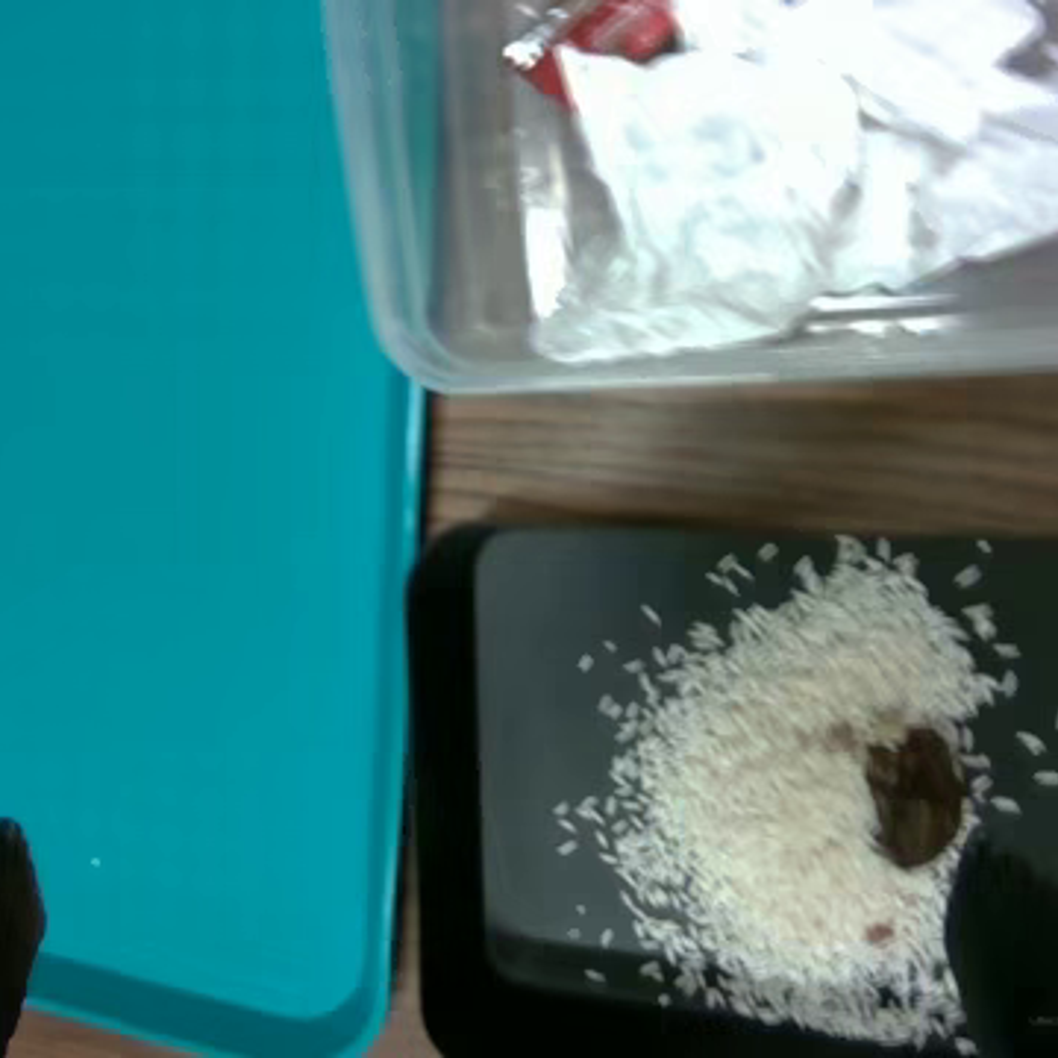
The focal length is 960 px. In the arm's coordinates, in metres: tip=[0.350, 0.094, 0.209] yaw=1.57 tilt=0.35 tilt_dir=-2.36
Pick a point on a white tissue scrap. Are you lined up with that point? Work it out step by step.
White tissue scrap: pixel (833, 157)
Spot straight below the gripper: (663, 518)
Offset right in the image ≈ 0.040 m
Offset up in the image ≈ 0.097 m
Image right, in the arm's axes = (cos(yaw), sin(yaw)) = (cos(1.57), sin(1.57)) = (0.001, 1.000)
Image up, in the arm's axes = (-sin(yaw), cos(yaw)) = (-1.000, 0.001)
Move = offset right × image right + offset up × image up = 0.040 × (0.001, 1.000) + 0.097 × (-1.000, 0.001) = (-0.097, 0.040) m
Target = tip + move = (0.350, 0.094) + (-0.097, 0.040) = (0.253, 0.134) m
Length of the move = √((-0.097)² + 0.040²) = 0.105 m
Lined up (within 0.02 m)? 0.105 ≥ 0.02, so no
